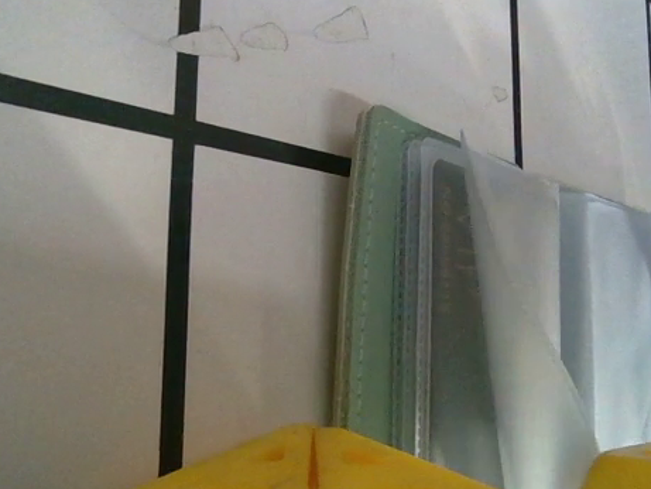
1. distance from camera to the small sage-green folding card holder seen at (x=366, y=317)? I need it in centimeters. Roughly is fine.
10 centimeters.
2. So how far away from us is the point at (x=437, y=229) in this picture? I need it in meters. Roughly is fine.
0.11 meters.
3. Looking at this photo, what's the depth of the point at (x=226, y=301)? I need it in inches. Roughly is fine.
4 inches.
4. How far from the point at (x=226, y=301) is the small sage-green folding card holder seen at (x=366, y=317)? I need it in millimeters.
26 millimeters.
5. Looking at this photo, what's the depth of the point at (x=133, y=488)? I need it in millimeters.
80 millimeters.
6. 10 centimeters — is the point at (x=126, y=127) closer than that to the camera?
Yes.
